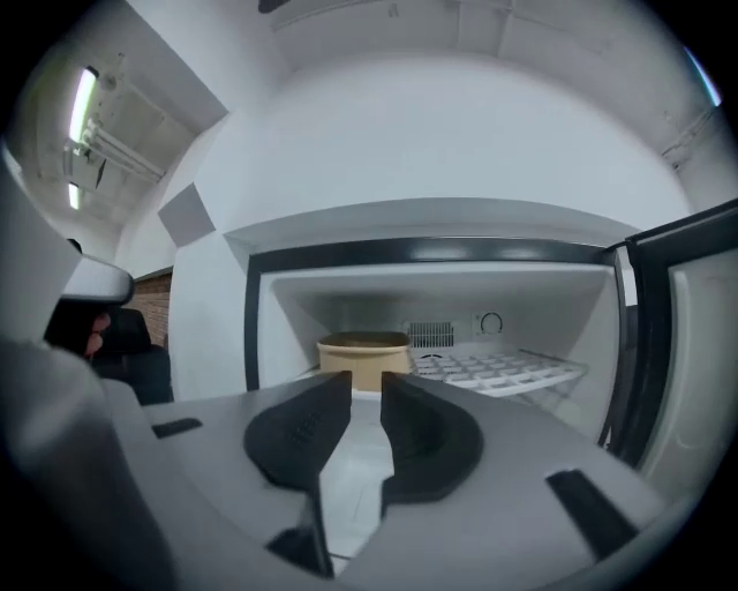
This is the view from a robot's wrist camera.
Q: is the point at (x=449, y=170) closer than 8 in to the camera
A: No
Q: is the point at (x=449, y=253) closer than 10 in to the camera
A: Yes
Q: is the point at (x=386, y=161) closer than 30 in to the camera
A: Yes
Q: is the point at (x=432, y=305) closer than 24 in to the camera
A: Yes
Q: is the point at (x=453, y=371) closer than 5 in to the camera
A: No
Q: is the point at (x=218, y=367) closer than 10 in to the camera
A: No
